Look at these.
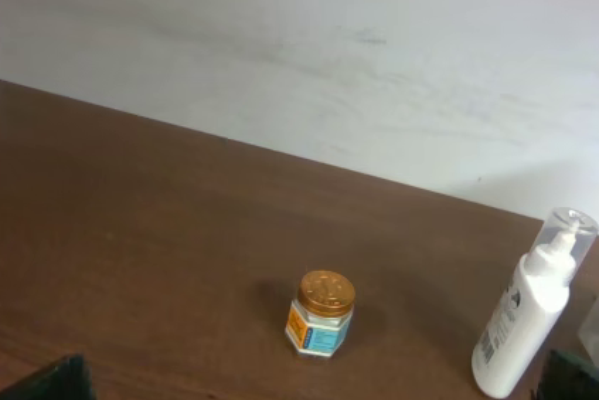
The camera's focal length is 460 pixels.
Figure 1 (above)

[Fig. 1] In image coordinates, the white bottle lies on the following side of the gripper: right.
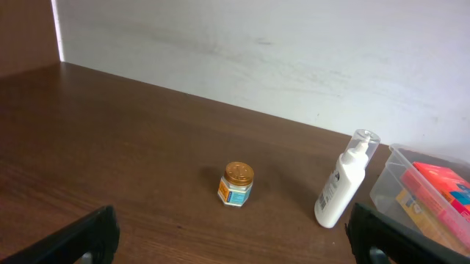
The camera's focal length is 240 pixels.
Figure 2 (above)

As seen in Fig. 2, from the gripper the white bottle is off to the right.
